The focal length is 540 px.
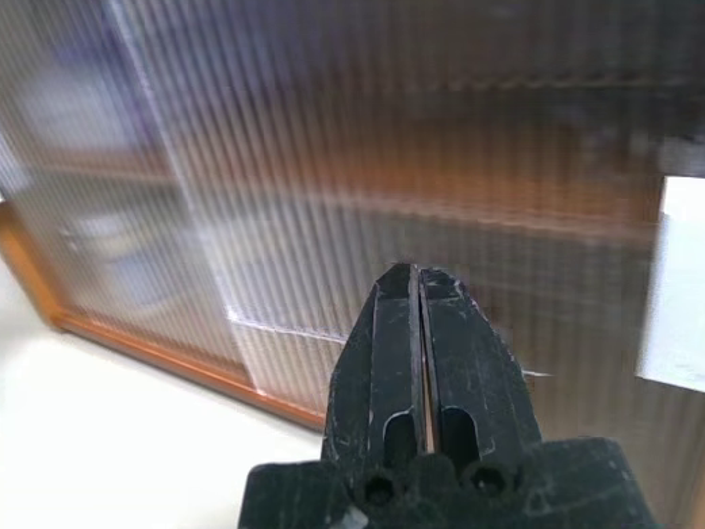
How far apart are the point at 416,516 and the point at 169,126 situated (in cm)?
24.9

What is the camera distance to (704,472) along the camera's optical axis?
0.196 m

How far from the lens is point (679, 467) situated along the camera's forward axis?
7.98 inches

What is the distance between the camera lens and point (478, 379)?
3.07 inches

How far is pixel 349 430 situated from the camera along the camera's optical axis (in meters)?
0.073

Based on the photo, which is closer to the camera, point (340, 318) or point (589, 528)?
point (589, 528)

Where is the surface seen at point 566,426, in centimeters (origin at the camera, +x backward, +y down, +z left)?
(-22.8, 7.0, -9.2)

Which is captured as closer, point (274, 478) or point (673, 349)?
point (274, 478)

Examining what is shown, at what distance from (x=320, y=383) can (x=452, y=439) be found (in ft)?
0.790

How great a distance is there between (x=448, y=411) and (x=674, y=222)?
0.386 ft

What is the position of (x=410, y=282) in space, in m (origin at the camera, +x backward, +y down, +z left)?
(-0.103, 0.003, -0.011)

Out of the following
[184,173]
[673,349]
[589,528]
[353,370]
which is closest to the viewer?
[589,528]

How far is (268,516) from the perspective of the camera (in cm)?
6.2

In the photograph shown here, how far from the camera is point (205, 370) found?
371 mm

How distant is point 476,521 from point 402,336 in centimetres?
3.2

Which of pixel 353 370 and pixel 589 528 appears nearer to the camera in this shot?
pixel 589 528

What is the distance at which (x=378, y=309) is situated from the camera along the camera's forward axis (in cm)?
9.3

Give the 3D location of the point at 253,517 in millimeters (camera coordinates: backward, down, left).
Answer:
(-62, 29, 11)

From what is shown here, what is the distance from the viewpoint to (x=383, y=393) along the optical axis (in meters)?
0.076

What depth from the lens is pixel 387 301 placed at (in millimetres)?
95

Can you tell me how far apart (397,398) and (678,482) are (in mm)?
190

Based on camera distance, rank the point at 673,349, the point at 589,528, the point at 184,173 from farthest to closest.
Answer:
the point at 184,173 → the point at 673,349 → the point at 589,528

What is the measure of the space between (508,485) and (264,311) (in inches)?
9.97
